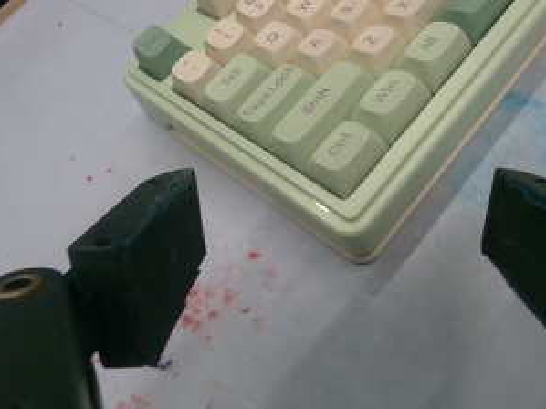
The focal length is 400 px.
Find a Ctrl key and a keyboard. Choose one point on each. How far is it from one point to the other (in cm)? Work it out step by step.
Ctrl key: at (346, 157), depth ≈ 11.9 cm
Keyboard: at (333, 95), depth ≈ 13.1 cm
Offset in the image plane ≈ 2.3 cm
Depth offset = 13.1 - 11.9 = 1.2 cm
Distance = √(offset in the image plane² + depth offset²) = √(2.3² + 1.2²) = 2.6 cm
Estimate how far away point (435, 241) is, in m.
0.130
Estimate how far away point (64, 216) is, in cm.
19.1
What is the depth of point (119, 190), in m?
0.187
